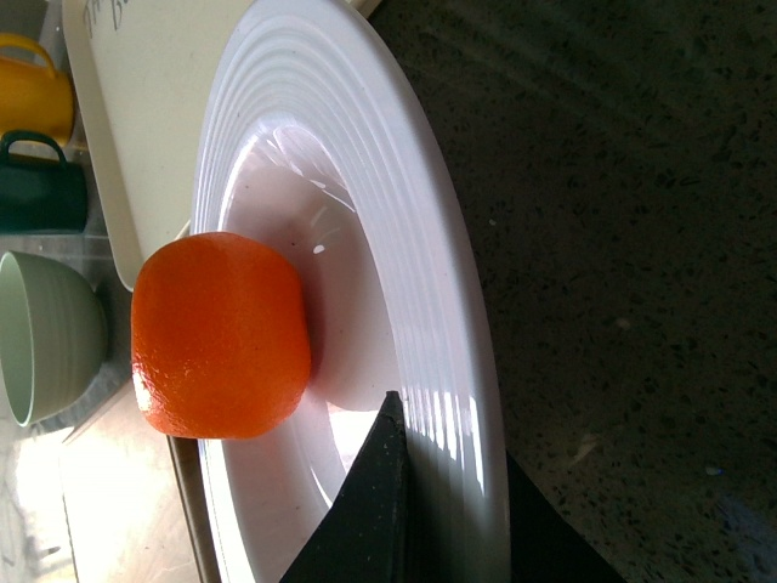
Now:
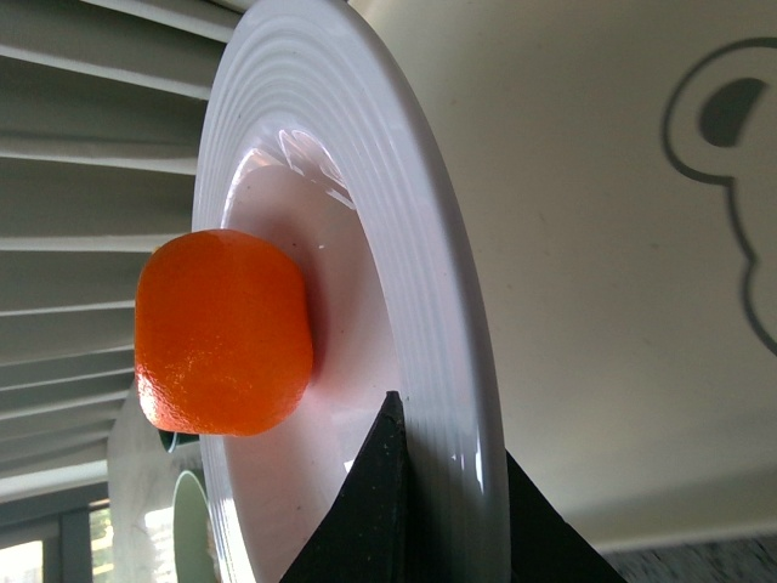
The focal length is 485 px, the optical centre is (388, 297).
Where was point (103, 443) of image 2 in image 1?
out of view
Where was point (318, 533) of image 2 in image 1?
on the gripper
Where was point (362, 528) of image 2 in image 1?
on the gripper
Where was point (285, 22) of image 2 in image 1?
moved
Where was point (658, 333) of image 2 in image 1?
out of view
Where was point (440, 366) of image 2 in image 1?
moved
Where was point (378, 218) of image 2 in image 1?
moved
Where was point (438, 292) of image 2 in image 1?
moved
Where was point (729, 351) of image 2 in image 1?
out of view
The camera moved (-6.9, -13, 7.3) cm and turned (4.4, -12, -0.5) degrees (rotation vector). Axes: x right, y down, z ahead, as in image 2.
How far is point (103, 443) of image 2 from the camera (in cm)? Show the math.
Match in image 1: out of view, so can't triangulate
Depth ≈ 117.2 cm
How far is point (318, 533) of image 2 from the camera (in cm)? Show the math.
Match in image 1: it moves with the camera, so can't triangulate
Depth ≈ 6.3 cm
